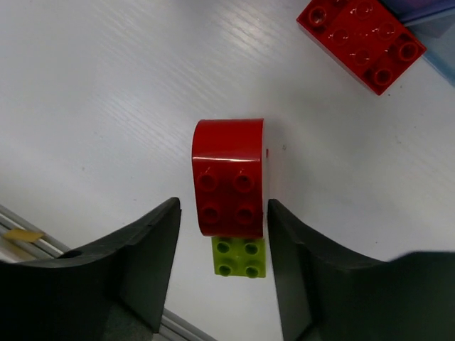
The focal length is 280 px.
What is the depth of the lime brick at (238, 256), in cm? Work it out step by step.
Real size ≈ 2.9 cm
Opposite edges: (213, 256), (264, 258)
Size in pixels = sqrt((264 - 213)^2 + (258 - 256)^2) = 51 px
Distance from the camera = focal length * real size / size in pixels = 280 * 2.9 / 51 = 15.9 cm
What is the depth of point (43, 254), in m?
0.27
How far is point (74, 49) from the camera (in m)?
0.19
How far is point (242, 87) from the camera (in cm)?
18.3
